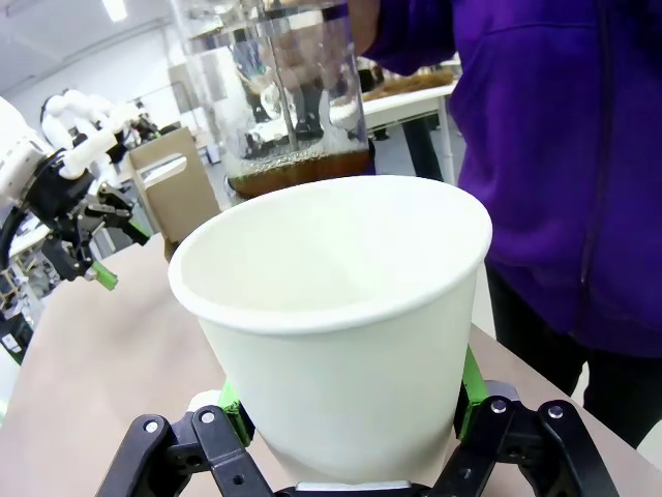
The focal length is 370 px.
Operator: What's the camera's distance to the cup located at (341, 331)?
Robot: Approx. 6.7 cm
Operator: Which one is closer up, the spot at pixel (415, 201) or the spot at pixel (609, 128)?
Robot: The spot at pixel (415, 201)
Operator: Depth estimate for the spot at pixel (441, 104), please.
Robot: Approx. 181.4 cm
